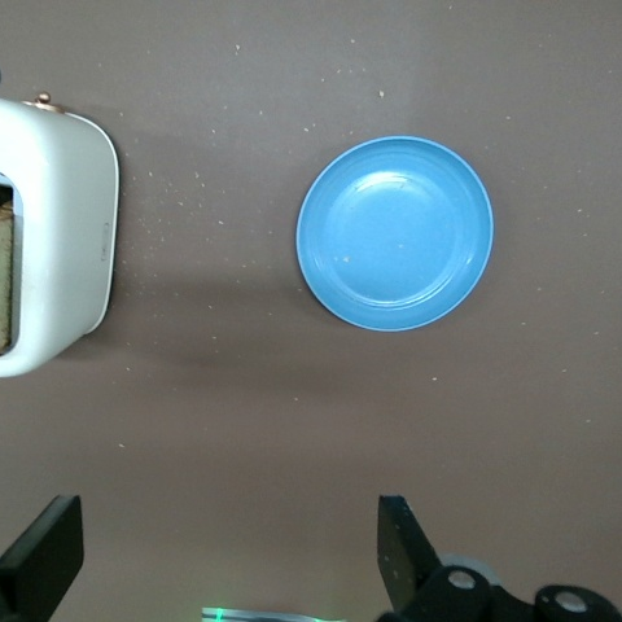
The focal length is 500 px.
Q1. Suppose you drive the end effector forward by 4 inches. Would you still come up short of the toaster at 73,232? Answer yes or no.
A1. Yes.

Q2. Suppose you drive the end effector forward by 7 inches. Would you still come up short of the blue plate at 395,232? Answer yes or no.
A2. Yes.

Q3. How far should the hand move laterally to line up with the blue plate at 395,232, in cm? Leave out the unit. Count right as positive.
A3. 15

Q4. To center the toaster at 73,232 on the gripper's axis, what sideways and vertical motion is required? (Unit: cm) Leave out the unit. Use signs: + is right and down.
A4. -15, -11

